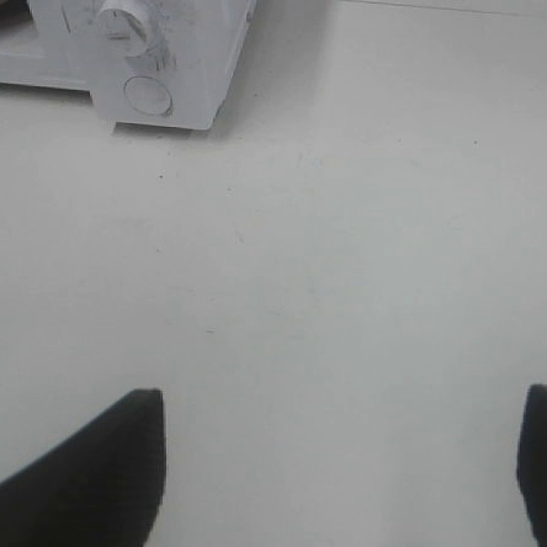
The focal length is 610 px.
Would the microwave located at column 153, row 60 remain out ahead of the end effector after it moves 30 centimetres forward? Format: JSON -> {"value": true}
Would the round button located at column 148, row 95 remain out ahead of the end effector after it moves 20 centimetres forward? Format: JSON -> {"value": true}
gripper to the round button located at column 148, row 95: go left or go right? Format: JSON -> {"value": "left"}
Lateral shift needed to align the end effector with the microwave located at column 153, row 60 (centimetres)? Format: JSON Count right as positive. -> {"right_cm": -13.1}
